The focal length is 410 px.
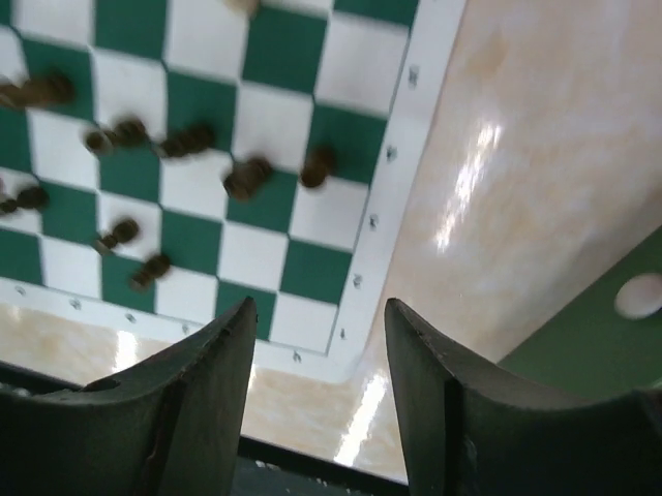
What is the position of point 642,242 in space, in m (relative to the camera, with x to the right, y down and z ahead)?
(0.162, -0.005, 0.207)

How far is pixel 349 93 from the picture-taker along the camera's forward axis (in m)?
0.193

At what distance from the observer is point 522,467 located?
2.11 inches

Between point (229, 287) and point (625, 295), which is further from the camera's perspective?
point (229, 287)

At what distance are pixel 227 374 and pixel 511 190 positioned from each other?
16.8cm

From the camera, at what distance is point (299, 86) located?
19.4 cm

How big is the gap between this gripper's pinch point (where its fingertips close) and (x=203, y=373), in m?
0.070

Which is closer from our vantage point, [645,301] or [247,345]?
[247,345]

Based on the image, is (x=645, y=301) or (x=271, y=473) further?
(x=271, y=473)

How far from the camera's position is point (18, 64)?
20.3 centimetres

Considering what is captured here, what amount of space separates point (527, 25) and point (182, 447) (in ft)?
0.669

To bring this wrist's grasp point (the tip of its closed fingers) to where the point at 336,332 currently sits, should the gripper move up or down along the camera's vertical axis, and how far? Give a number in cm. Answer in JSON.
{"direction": "down", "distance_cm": 2.9}

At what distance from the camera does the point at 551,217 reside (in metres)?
0.208

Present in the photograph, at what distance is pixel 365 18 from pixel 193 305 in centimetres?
18.5

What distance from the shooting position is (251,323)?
136 millimetres

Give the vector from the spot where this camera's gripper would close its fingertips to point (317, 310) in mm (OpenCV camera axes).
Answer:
(-5, 15, 95)

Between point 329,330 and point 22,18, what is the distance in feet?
0.740

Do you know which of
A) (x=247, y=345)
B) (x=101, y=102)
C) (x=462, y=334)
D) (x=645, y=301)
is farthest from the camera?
(x=462, y=334)

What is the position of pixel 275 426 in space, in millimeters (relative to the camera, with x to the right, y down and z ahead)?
(-39, 125, 288)

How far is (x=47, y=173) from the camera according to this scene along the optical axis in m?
0.226

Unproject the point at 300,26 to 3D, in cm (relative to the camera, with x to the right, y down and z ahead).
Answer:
(-1.4, -10.3, 18.4)

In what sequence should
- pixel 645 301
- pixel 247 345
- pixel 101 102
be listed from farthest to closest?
pixel 101 102 → pixel 645 301 → pixel 247 345

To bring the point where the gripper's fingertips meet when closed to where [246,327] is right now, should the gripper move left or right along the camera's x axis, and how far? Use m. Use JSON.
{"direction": "left", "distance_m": 0.023}

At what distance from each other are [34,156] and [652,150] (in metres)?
0.319

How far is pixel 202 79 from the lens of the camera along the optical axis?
0.197 meters

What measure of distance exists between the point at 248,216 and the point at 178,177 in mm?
43

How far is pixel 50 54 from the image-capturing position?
19.9 cm
